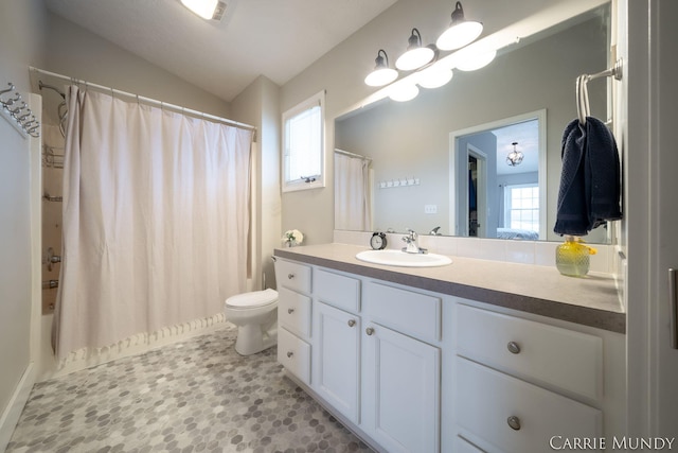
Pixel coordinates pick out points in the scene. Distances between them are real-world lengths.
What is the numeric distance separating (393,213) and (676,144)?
3.96 ft

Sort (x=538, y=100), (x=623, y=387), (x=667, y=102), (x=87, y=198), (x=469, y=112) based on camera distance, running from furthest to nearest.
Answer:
1. (x=87, y=198)
2. (x=469, y=112)
3. (x=538, y=100)
4. (x=623, y=387)
5. (x=667, y=102)

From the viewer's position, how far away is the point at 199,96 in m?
2.76

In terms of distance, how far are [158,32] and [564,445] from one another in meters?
3.38

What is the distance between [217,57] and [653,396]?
3131mm

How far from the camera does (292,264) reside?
146 cm

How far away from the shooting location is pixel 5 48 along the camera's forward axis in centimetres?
120

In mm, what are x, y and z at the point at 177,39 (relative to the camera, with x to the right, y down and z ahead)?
(-1408, -1625, 2105)

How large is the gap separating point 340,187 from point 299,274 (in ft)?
2.74

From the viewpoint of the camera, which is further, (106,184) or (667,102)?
(106,184)

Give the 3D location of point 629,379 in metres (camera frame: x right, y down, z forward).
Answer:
(0.57, 0.30, 0.47)

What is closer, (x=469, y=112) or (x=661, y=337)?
(x=661, y=337)

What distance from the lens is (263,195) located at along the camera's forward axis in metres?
2.41

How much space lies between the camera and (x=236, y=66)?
2.32m

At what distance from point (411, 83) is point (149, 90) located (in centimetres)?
259

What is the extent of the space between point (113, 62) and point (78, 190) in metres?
1.48

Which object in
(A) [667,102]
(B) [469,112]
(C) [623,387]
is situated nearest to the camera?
(A) [667,102]

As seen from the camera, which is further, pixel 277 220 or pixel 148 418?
pixel 277 220

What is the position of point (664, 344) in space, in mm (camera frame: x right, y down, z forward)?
(585, 211, 434)

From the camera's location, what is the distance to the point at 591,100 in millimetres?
938

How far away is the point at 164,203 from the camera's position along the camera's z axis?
2010 mm

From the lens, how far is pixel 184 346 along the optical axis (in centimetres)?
203

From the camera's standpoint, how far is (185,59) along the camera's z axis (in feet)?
7.67
